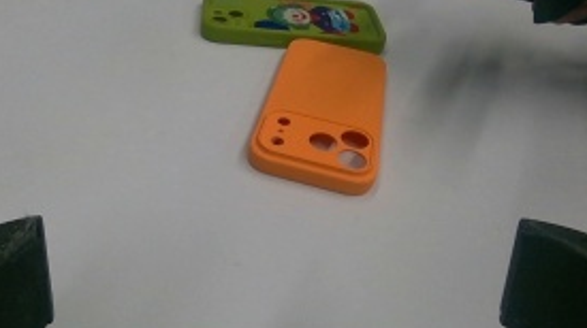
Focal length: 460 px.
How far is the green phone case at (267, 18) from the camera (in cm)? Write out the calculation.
Physical span ≈ 14.8 cm
Endpoints: (201, 13), (382, 28)
Apparent span = √((382 − 201)² + (28 − 13)²) = 182 px
Distance from the camera = focal length × physical span ÷ apparent span = 460 × 14.8 ÷ 182 = 37.4 cm
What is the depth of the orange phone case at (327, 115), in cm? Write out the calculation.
Physical span ≈ 7.1 cm
Endpoints: (267, 100), (381, 129)
Apparent span = √((381 − 267)² + (129 − 100)²) = 118 px
Distance from the camera = focal length × physical span ÷ apparent span = 460 × 7.1 ÷ 118 = 27.7 cm
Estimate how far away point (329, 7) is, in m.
0.399
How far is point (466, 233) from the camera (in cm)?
24.4
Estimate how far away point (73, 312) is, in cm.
19.0
